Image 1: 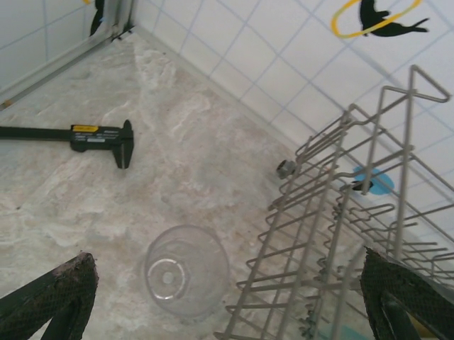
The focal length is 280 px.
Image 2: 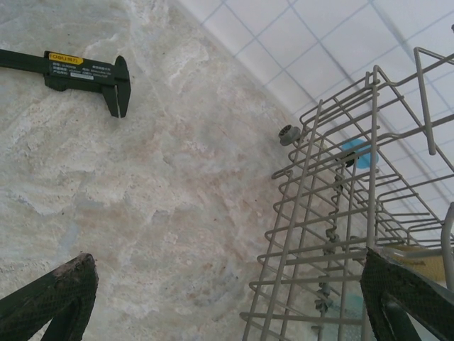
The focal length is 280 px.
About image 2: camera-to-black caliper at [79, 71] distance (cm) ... 26.1
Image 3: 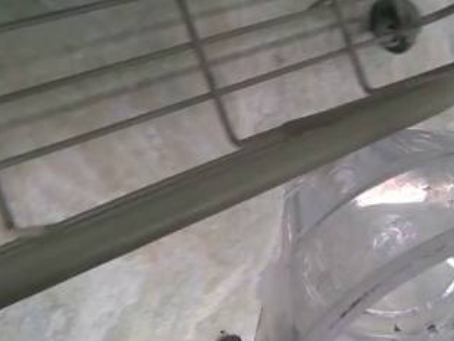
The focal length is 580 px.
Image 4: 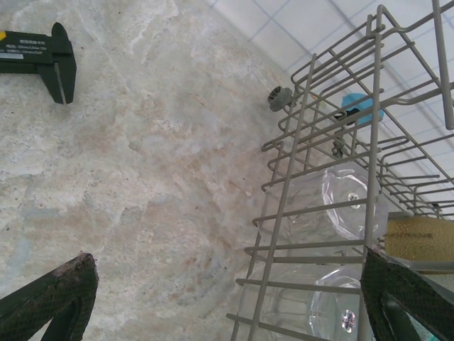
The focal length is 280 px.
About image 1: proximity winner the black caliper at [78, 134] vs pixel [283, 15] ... black caliper at [78, 134]
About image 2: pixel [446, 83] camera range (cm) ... 41.3
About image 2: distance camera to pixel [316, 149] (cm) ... 50.9
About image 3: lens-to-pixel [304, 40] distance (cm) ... 34.6
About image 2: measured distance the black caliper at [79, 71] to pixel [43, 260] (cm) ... 17.0
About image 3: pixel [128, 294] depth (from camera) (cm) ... 28.8
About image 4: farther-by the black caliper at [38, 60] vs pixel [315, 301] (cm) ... 4.4
